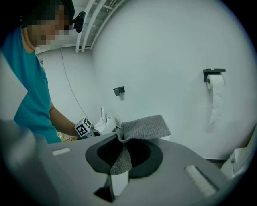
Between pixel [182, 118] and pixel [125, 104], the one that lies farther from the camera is pixel [125, 104].
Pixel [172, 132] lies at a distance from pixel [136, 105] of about sixty centimetres.
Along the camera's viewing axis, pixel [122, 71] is eighty-six centimetres out.
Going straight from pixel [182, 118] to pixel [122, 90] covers eighty-seven centimetres.
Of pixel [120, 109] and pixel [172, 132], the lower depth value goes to pixel [172, 132].
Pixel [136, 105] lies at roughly eighty-nine centimetres from the camera.
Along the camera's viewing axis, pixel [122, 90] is ninety-six centimetres out.
